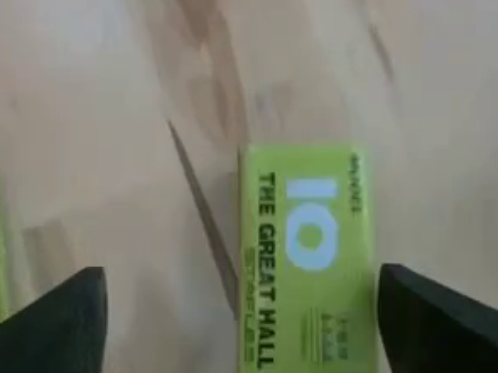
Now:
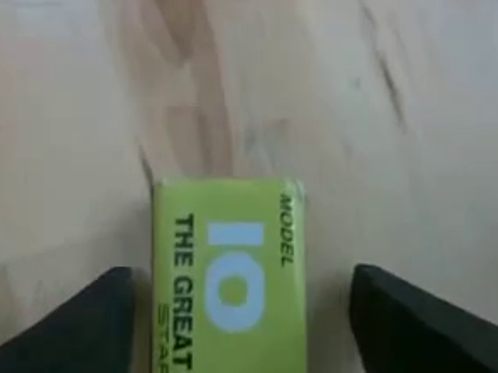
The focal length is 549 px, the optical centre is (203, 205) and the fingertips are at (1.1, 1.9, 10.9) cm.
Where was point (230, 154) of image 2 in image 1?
[244, 113]
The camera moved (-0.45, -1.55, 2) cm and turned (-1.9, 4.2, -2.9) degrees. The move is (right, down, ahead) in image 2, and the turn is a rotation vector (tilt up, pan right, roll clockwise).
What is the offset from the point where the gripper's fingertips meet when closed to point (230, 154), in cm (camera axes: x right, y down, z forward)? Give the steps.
Match in image 1: (244, 113)
Lens distortion: small
With the camera's turn undone = (244, 113) rotated by (1.9, -4.2, 2.9) degrees = (209, 96)
Disparity in y = 96 - 154 = -58 px
Pixels from centre = 96 - 205 = -109 px
Depth = (focal length · move down - pixels from centre · move ahead) / disparity = (549 · (-1.55) - (-109) · 2) / (-58) = (-850.95 - (-218)) / (-58) = -632.95 / (-58) = 10.9 cm
Right of the camera = (x - centre x) · depth / focal length = (230 - 203) · 10.9 / 549 = 0.5 cm
Down from the camera = (y - centre y) · depth / focal length = (154 - 205) · 10.9 / 549 = -1.0 cm
From the fingertips = (right, down, depth) - fingertips = (0.5, -1.0, 10.9) - (1.1, 1.9, 10.9) = (-0.6, -2.9, 0.0) cm
Between the fingers? no
